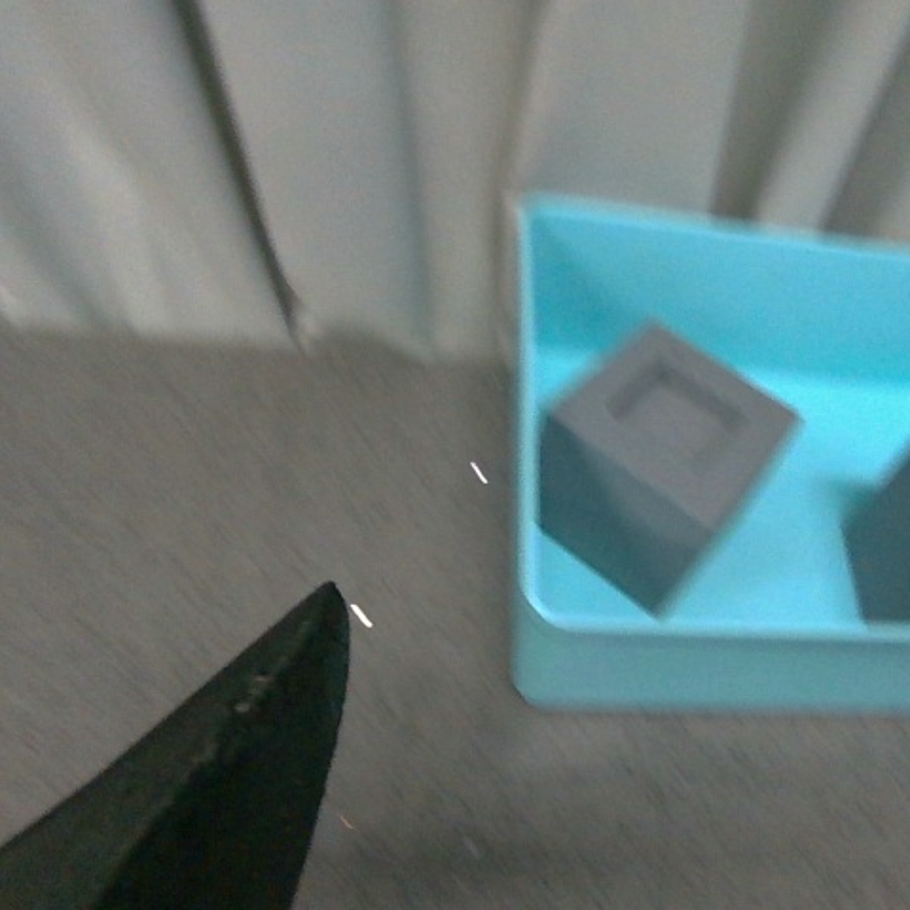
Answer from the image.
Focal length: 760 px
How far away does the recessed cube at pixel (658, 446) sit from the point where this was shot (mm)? 328 millimeters
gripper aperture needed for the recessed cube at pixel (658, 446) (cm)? 8.7 centimeters
